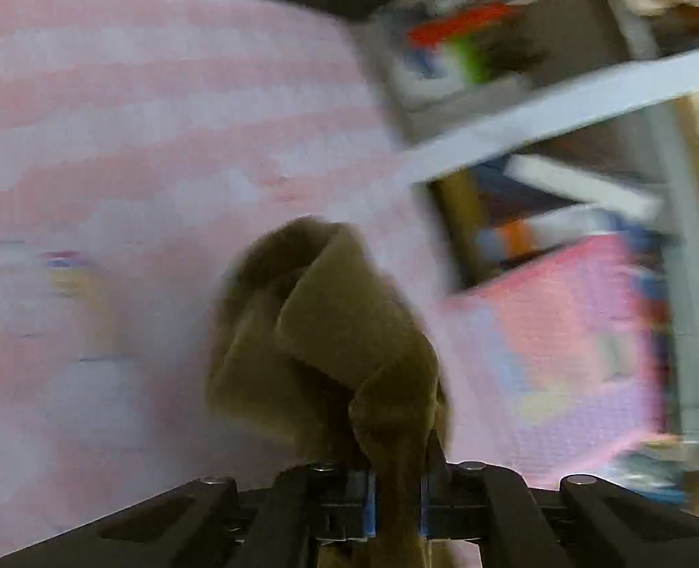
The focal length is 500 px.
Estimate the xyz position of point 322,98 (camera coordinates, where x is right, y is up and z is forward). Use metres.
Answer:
(-0.027, 0.164, 0.427)

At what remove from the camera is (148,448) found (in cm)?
19.9

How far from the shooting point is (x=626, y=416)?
1.889 ft

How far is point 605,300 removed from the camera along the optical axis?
1.752ft

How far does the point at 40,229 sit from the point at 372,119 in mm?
390

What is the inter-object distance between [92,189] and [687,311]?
0.612 meters

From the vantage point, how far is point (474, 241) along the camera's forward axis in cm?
57.1

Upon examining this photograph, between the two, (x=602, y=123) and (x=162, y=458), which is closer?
(x=162, y=458)

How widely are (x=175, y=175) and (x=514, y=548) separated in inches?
9.81

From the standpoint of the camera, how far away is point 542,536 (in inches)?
2.66

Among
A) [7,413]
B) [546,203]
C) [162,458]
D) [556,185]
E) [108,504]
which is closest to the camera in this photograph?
[7,413]

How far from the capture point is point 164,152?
10.12 inches

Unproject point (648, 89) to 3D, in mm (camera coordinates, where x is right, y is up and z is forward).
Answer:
(294, 205, 418)

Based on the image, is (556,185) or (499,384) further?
(499,384)

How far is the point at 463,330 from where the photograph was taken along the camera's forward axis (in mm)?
539

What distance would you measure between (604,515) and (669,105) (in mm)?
603

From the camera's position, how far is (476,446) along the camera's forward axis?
504 mm

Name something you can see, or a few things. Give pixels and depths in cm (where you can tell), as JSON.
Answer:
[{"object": "pink toy tablet", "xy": [565, 343], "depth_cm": 54.6}, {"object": "brown fleecy garment", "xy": [336, 343]}, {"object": "pink checked table mat", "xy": [66, 140], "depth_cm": 20.3}]
